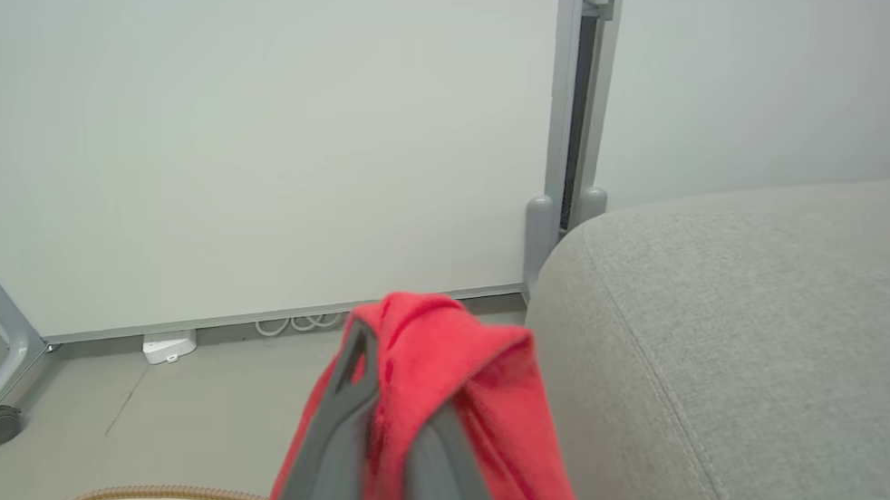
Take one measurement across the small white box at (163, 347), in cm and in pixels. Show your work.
Actual span ≈ 9.7 cm
Opposite edges: (142, 350), (195, 344)
Span in pixels = √((195 - 142)² + (350 - 344)²) = 53 px
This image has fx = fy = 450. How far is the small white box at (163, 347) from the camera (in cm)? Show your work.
Depth = focal length × actual span / span in pixels = 450 × 9.7 / 53 = 82.4 cm
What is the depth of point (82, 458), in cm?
68.8
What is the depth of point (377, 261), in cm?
73.4
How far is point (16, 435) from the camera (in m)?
0.74
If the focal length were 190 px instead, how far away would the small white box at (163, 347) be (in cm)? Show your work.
Depth = focal length × actual span / span in pixels = 190 × 9.7 / 53 = 34.8 cm
